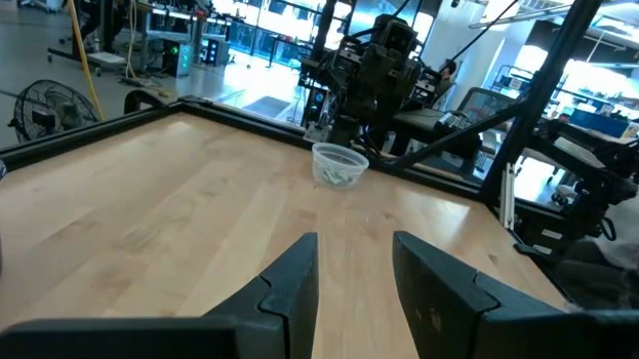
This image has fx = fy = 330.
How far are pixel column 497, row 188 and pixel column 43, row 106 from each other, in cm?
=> 192.6 cm
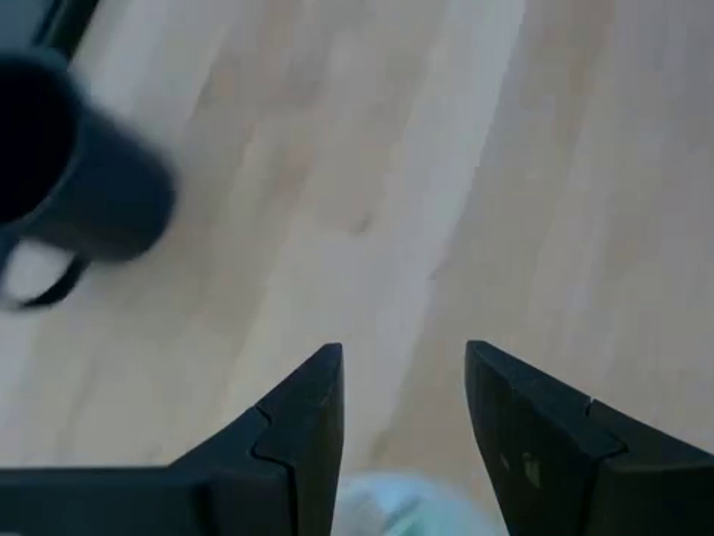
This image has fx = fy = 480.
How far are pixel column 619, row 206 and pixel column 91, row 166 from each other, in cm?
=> 27.2 cm
